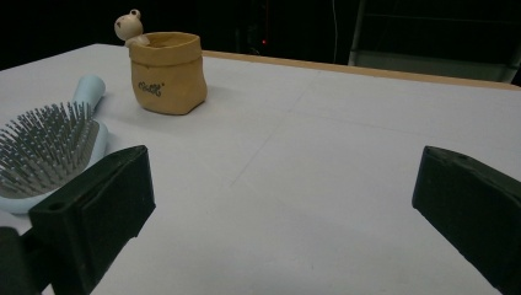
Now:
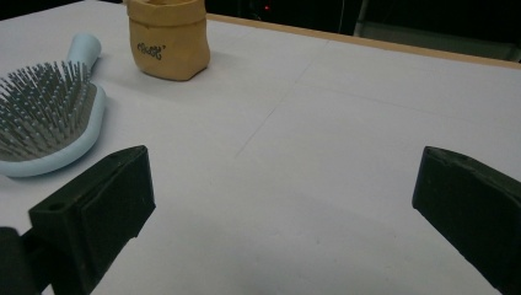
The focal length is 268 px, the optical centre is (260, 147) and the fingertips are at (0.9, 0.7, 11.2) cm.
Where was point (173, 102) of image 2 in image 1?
[172, 135]
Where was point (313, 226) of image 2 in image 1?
[308, 251]
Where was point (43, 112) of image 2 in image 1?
[48, 150]
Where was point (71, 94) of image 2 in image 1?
[75, 132]
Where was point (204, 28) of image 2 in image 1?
[200, 66]
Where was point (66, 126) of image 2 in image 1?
[69, 162]
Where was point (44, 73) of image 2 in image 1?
[51, 113]
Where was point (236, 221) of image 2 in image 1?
[231, 249]
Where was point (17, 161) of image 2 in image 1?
[21, 198]
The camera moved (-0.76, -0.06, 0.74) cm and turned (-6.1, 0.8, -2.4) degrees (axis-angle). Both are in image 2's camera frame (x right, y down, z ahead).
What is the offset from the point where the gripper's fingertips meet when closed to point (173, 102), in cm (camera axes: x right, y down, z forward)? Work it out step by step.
Same point in image 1: (172, 135)
Lens distortion: small
Corrected for the turn = (172, 135) rotated by (6.1, -0.8, 2.4) degrees = (168, 102)
Parallax in x = 168 - 173 = -5 px, too small to triangulate
Estimated depth ~ 25.6 cm
Right of the camera = (x - centre x) * depth / focal length = (173 - 260) * 25.6 / 268 = -8.3 cm
Down from the camera = (y - centre y) * depth / focal length = (102 - 147) * 25.6 / 268 = -4.3 cm
Offset = (right, down, depth) - fingertips = (-8.3, -4.3, 25.6) - (0.9, 0.7, 11.2) = (-9.2, -5.0, 14.4) cm
Between the fingers? no
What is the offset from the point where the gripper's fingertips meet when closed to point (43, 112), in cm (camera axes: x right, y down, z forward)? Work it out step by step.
Same point in image 1: (48, 150)
Lens distortion: small
Corrected for the turn = (48, 150) rotated by (6.1, -0.8, 2.4) degrees = (41, 112)
Parallax in x = 41 - 43 = -2 px, too small to triangulate
Estimated depth ~ 18.7 cm
Right of the camera ~ -15.3 cm
Down from the camera ~ -2.5 cm
Offset = (right, down, depth) - fingertips = (-15.3, -2.5, 18.7) - (0.9, 0.7, 11.2) = (-16.2, -3.2, 7.5) cm
Between the fingers? no
